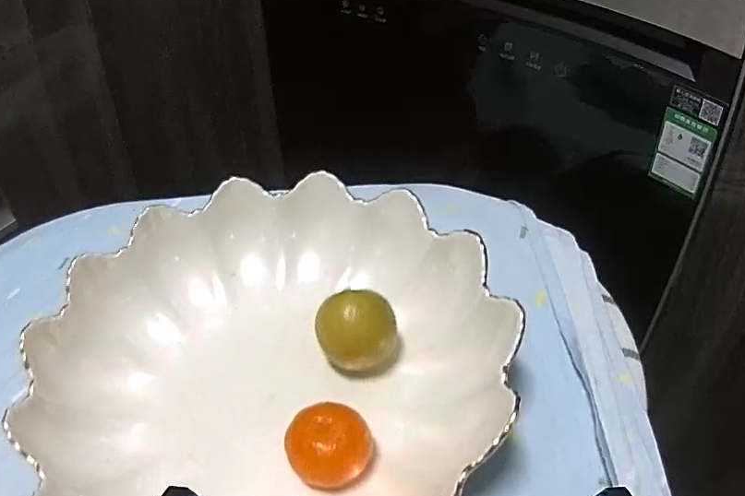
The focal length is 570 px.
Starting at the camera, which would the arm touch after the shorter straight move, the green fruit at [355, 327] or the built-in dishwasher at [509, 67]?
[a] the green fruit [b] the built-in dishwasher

[a] the green fruit

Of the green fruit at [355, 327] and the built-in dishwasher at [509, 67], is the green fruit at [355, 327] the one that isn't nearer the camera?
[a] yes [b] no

[b] no

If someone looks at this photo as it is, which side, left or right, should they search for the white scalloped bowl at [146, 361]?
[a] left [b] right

[a] left

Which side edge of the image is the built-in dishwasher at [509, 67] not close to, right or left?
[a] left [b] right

[a] left

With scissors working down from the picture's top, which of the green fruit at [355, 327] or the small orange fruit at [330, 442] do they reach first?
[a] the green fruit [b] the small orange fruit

[a] the green fruit

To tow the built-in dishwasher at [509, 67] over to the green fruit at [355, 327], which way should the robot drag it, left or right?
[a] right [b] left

[b] left

